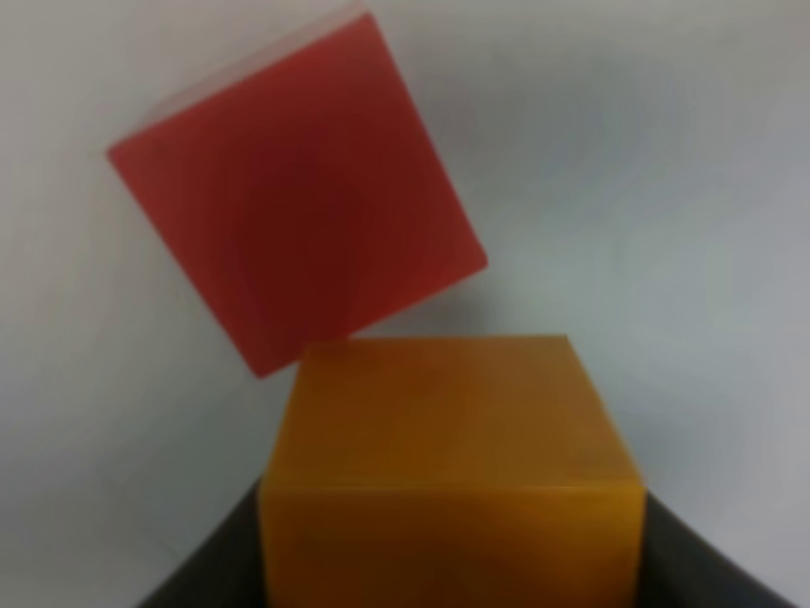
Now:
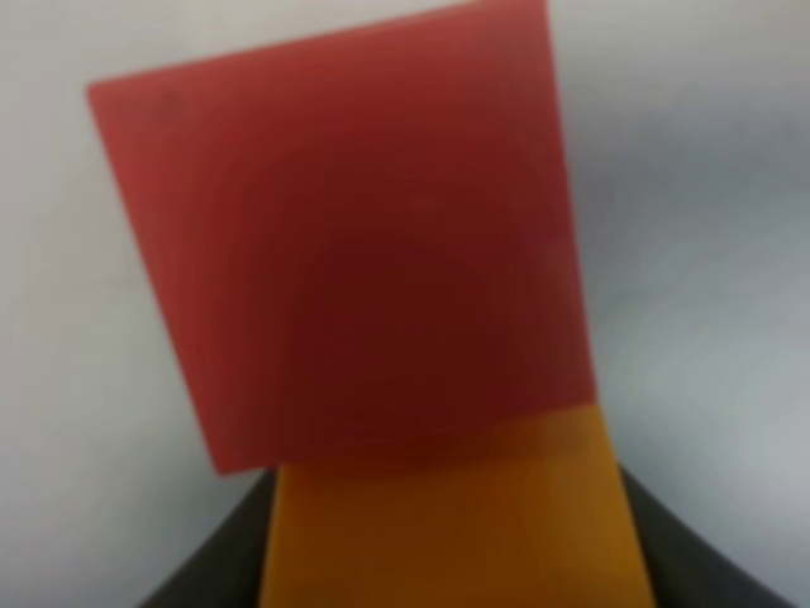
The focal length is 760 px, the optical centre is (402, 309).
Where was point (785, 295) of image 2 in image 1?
[578, 202]
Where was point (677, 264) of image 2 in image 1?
[502, 173]
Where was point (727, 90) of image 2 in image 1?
[539, 43]
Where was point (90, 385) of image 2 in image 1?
[40, 246]
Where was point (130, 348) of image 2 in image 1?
[75, 217]
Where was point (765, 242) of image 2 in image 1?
[564, 160]
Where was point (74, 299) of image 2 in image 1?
[29, 173]
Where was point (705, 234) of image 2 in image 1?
[522, 152]
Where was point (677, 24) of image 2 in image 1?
out of view
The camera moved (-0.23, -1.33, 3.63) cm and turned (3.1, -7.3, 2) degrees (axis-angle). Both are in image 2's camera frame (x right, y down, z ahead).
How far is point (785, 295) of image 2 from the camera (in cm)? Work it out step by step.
In image 1: (578, 202)
Lens distortion: small
Corrected for the turn = (578, 202) rotated by (-3.1, 7.3, -2) degrees = (679, 232)
Shift in x = 679 - 785 = -106 px
Pixels from centre = 679 - 402 = 277 px
Depth = (focal length × move right - pixels from centre × move ahead) / shift = (760 × (-0.23) - 277 × 3.63) / (-106) = (-174.8 - 1005.51) / (-106) = -1180.31 / (-106) = 11.1 cm
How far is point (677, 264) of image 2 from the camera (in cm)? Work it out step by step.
In image 1: (502, 173)
Lens distortion: small
Corrected for the turn = (502, 173) rotated by (-3.1, 7.3, -2) degrees = (597, 207)
Shift in x = 597 - 677 = -80 px
Pixels from centre = 597 - 402 = 195 px
Depth = (focal length × move right - pixels from centre × move ahead) / shift = (760 × (-0.23) - 195 × 3.63) / (-80) = (-174.8 - 707.85) / (-80) = -882.65 / (-80) = 11.0 cm
